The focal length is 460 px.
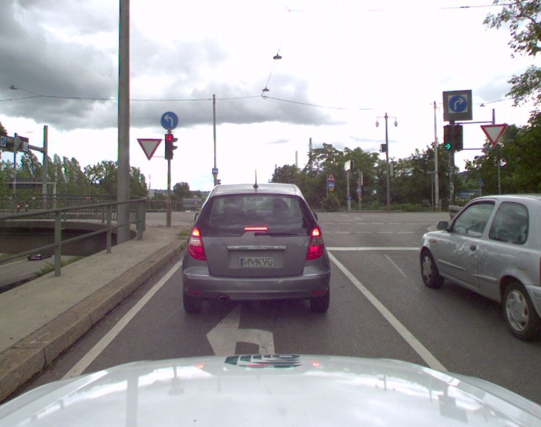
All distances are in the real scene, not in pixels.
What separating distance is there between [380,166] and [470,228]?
5242 centimetres

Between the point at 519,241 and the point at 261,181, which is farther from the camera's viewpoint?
the point at 261,181

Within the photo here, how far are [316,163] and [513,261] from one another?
70864mm

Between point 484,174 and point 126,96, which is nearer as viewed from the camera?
point 126,96

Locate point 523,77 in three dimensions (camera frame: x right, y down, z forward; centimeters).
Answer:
(1048, -562, 1904)

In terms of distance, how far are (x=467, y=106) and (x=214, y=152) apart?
33251 mm

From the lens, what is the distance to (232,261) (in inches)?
205

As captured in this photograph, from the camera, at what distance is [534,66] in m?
19.2

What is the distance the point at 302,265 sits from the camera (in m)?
5.23

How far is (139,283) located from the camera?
6833 millimetres

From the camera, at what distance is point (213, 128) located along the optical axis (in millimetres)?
46027

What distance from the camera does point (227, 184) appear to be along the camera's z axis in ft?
19.0

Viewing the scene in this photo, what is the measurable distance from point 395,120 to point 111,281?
26.0 m

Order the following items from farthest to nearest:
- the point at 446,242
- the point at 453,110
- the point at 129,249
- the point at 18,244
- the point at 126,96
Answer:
the point at 18,244
the point at 453,110
the point at 126,96
the point at 129,249
the point at 446,242

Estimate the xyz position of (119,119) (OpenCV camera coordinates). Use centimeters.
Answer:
(-391, -241, 1150)

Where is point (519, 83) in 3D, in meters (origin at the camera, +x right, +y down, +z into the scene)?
(10.52, -5.50, 19.45)

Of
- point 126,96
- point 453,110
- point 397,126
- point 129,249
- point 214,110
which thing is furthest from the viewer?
point 214,110

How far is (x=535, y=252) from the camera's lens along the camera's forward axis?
4384 millimetres

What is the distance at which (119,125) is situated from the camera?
37.6ft

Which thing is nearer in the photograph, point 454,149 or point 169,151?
point 169,151

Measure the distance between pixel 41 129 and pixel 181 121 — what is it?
31.0 metres

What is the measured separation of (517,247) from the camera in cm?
470

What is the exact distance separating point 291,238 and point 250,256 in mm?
513
